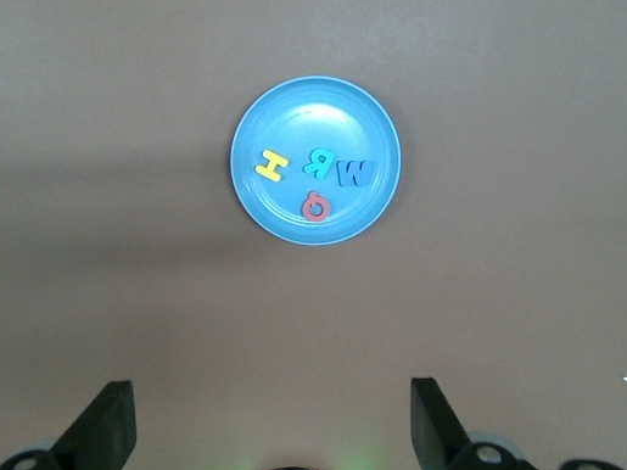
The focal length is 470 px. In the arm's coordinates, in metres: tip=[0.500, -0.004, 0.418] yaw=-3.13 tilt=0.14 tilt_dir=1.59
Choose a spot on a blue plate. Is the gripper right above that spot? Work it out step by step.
Blue plate: at (317, 157)
Where the gripper would land: (291, 175)
Error right in the image ≈ 0.031 m
Error up in the image ≈ 0.023 m
Image right, in the arm's axes = (cos(yaw), sin(yaw)) = (cos(-3.13), sin(-3.13)) = (-1.000, -0.012)
Image up, in the arm's axes = (-sin(yaw), cos(yaw)) = (0.012, -1.000)
Move = error right × image right + error up × image up = 0.031 × (-1.000, -0.012) + 0.023 × (0.012, -1.000) = (-0.031, -0.023) m
Goal = tip + move = (0.500, -0.004) + (-0.031, -0.023) = (0.469, -0.027) m
Length of the move = √((-0.031)² + (-0.023)²) = 0.039 m
Lined up (within 0.02 m)? 0.039 ≥ 0.02, so no
